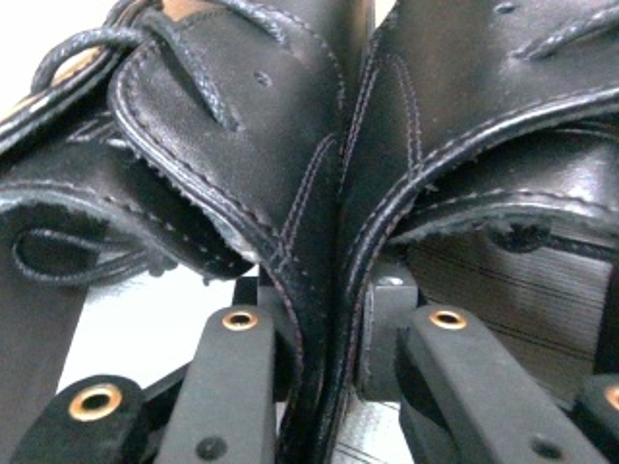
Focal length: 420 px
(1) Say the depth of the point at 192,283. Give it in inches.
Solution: That's 7.1 in.
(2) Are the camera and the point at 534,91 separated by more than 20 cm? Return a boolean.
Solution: false
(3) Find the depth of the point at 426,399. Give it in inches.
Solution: 2.8 in.
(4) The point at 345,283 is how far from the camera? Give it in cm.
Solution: The point at 345,283 sits about 8.4 cm away.
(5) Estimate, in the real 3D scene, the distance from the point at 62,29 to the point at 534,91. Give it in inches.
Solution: ~10.5 in
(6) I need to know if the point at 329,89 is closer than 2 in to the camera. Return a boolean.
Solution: false
